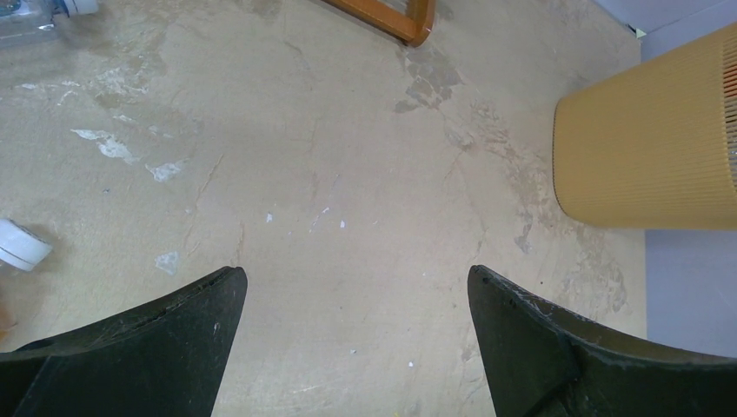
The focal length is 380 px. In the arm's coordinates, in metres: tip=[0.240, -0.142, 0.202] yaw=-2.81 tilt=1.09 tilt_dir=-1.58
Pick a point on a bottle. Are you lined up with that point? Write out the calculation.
Bottle: pixel (34, 29)
Where the gripper would land if it went straight down: (240, 269)
Offset right in the image ~ -0.146 m
Offset up in the image ~ 0.160 m
Image right, in the arm's axes = (cos(yaw), sin(yaw)) = (cos(-2.81), sin(-2.81)) = (-0.946, -0.326)
Image up, in the arm's axes = (-sin(yaw), cos(yaw)) = (0.326, -0.946)
Move = offset right * image right + offset up * image up = -0.146 * (-0.946, -0.326) + 0.160 * (0.326, -0.946) = (0.190, -0.104) m
Goal = tip + move = (0.240, -0.142) + (0.190, -0.104) = (0.430, -0.246) m
Length of the move = sqrt(0.190**2 + (-0.104)**2) = 0.217 m
Lined up (within 0.02 m)? 0.217 >= 0.02, so no
